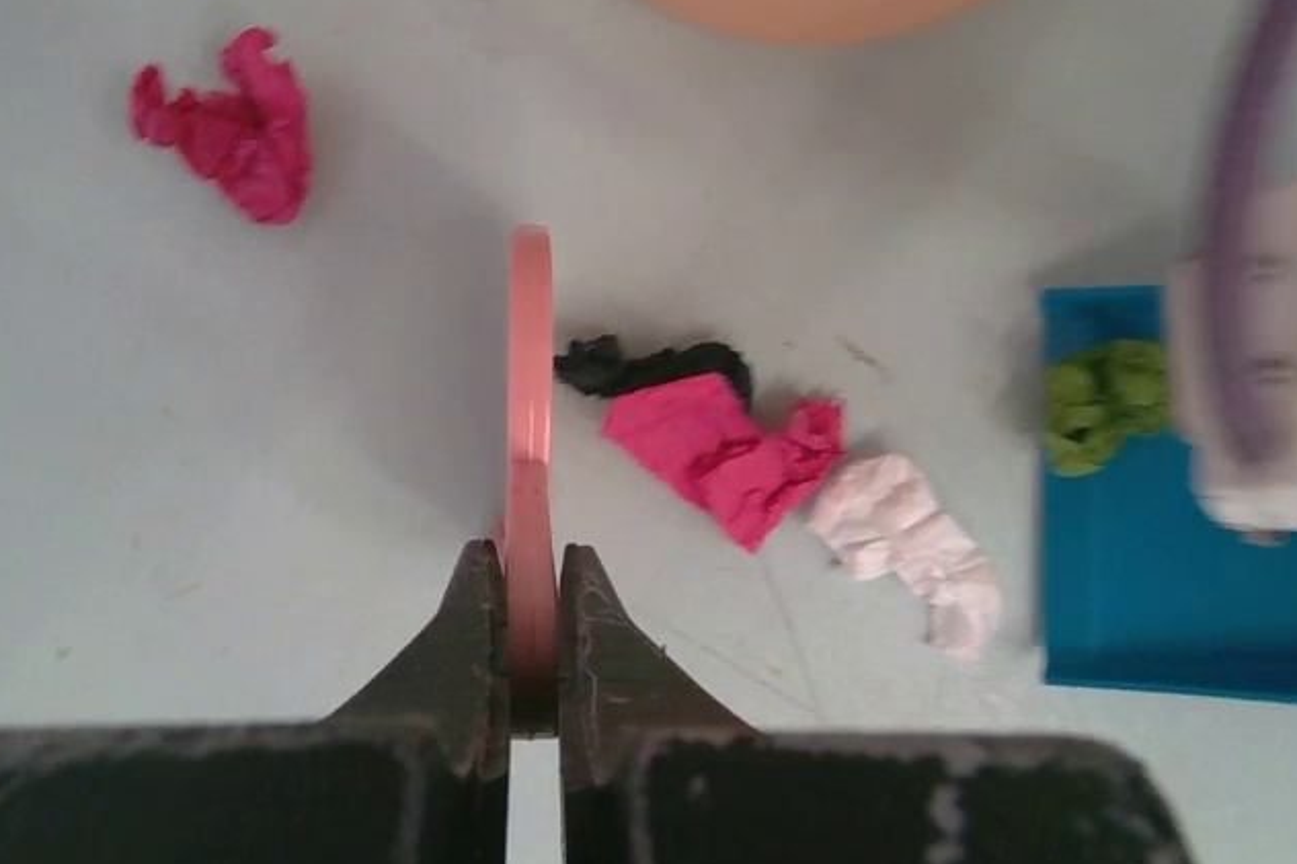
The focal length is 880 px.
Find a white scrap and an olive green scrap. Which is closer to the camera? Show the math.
White scrap: pixel (910, 544), depth ≈ 29.3 cm
Olive green scrap: pixel (1105, 403), depth ≈ 25.8 cm
Compare the depths: 25.8 < 29.3
Closer to the camera: olive green scrap
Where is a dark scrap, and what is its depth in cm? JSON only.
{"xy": [647, 364], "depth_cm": 29.4}
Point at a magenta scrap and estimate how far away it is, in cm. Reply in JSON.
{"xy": [717, 454], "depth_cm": 28.3}
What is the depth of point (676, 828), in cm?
3.3
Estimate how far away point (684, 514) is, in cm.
30.2
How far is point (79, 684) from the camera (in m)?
0.338
